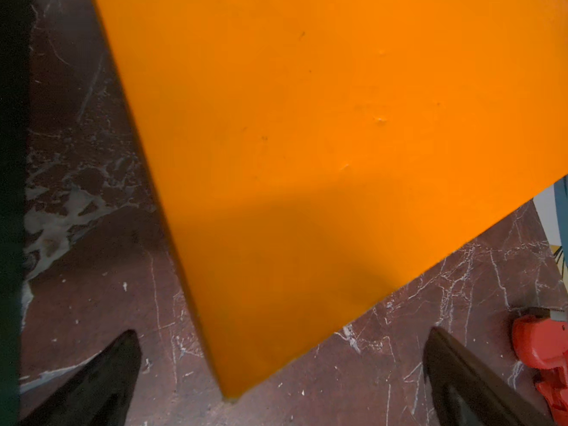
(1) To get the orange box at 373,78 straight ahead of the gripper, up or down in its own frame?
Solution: The gripper should go up.
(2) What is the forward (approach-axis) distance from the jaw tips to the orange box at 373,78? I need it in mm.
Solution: 66 millimetres in the pointing direction.
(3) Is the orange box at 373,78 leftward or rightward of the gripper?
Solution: Right, as far as I can tell.
